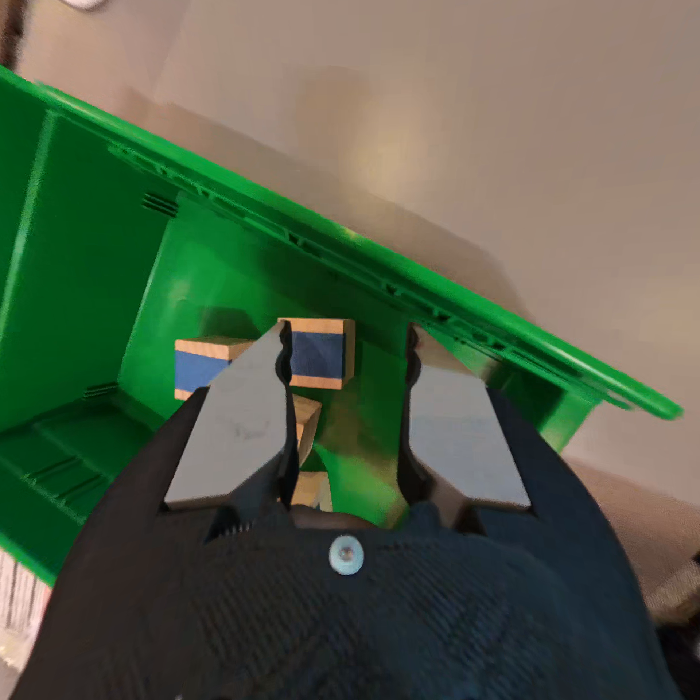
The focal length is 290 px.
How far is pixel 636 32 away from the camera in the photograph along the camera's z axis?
0.490 ft

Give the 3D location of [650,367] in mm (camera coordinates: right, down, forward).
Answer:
(170, 10, 166)

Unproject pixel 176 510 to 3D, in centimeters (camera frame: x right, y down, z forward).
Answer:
(-3.6, 3.3, 6.0)

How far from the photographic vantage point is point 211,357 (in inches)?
7.08

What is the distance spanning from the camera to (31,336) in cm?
17.6

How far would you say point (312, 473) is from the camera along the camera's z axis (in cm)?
21.6

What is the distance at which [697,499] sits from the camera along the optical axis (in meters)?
0.169

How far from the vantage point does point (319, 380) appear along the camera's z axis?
16.6cm

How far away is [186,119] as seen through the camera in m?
0.209

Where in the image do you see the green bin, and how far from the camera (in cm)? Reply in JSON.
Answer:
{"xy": [94, 265], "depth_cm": 18.7}

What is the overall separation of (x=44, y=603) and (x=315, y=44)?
0.567 metres

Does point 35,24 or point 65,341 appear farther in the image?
point 35,24

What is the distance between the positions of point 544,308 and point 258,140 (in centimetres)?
21.4

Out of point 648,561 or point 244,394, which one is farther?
point 648,561

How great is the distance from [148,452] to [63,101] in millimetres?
136

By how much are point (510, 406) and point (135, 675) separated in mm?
92

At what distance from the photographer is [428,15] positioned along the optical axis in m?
0.169

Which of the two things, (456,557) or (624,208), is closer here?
(456,557)
